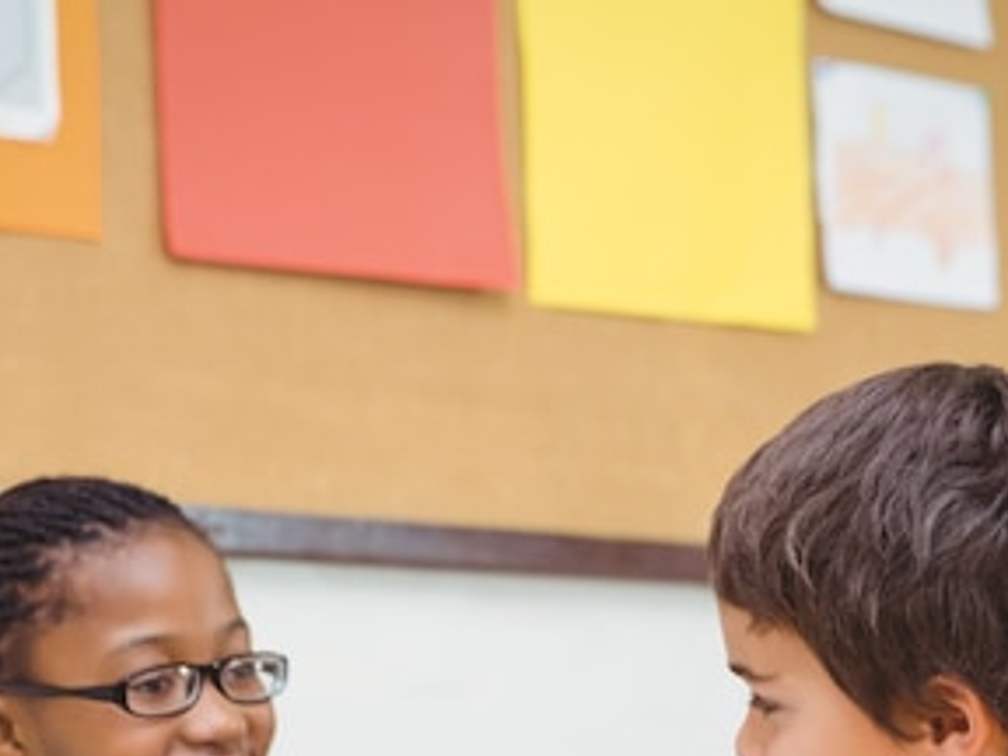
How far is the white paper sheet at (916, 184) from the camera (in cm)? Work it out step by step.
Endpoints: (898, 70), (899, 301)
Actual size ≈ 21.5 cm
Apparent size = √((899 − 898)² + (301 − 70)²) = 231 px
Focal length ≈ 2790 px
Distance = focal length × actual size / apparent size = 2790 × 21.5 / 231 = 259.7 cm
